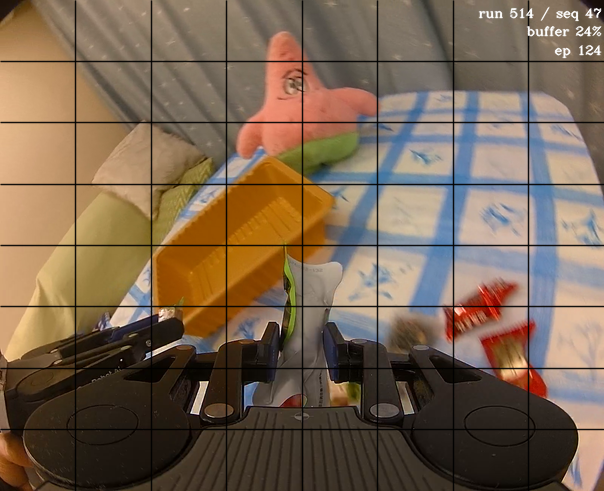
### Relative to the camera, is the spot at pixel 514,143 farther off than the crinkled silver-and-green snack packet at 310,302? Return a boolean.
True

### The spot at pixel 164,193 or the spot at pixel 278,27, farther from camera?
The spot at pixel 164,193

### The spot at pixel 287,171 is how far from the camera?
39.4 centimetres

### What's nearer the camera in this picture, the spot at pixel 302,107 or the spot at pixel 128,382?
The spot at pixel 128,382

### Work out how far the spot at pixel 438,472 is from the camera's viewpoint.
3.7 centimetres

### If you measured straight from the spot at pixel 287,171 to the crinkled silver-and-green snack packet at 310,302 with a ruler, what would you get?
30.1 centimetres

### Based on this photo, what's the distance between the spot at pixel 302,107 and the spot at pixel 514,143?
33.1 centimetres

